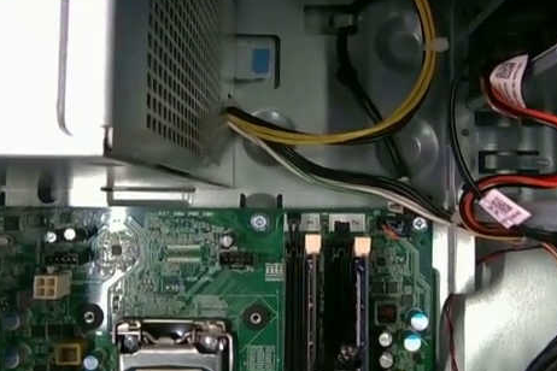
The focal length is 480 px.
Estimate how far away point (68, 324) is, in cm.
21.5
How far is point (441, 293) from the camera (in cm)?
22.7
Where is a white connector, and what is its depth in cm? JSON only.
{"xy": [48, 287], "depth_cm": 20.3}
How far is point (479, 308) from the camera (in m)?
0.23
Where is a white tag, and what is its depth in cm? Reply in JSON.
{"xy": [510, 215], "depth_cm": 14.7}
